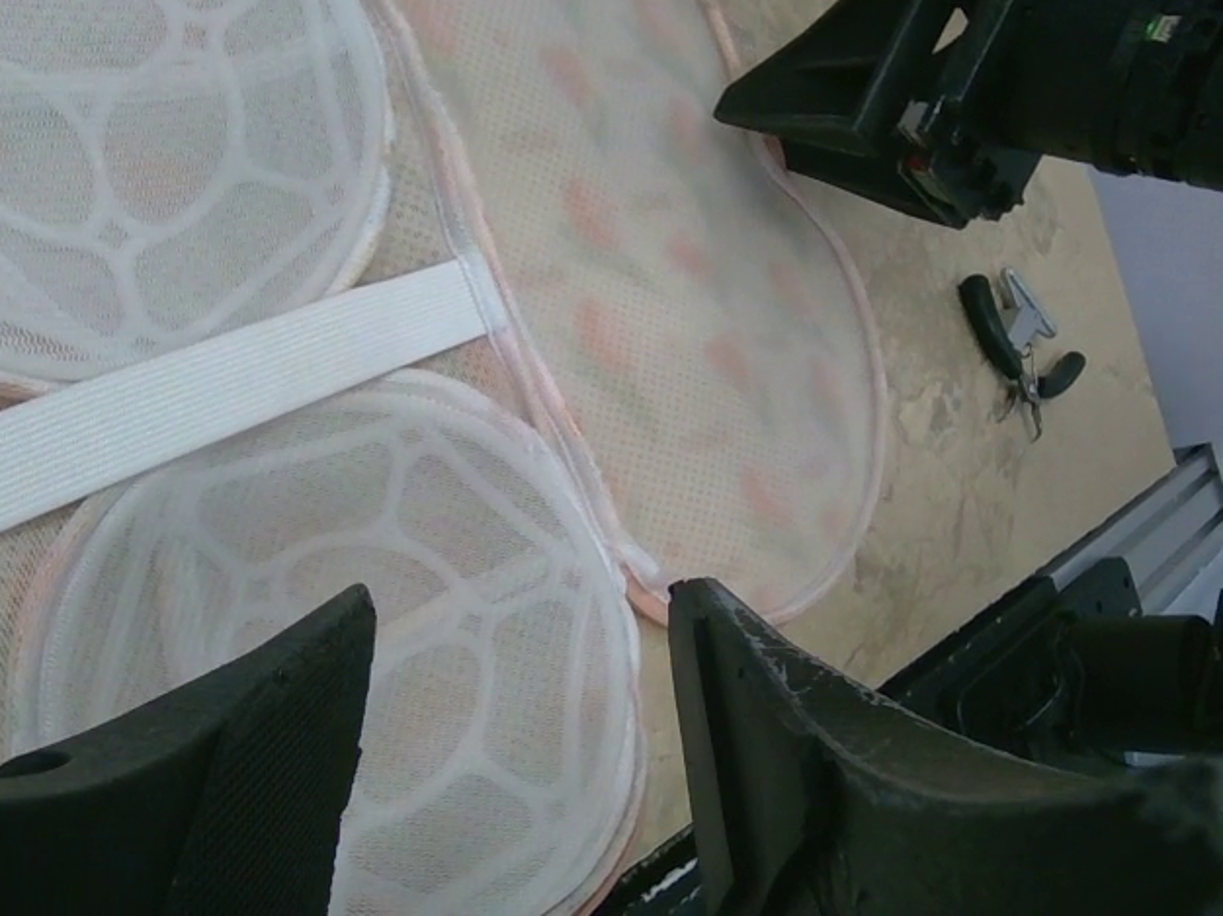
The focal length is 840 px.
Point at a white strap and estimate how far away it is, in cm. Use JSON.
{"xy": [63, 446], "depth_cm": 19.0}
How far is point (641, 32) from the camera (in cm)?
32.9
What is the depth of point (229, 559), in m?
0.207
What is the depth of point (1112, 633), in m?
0.384
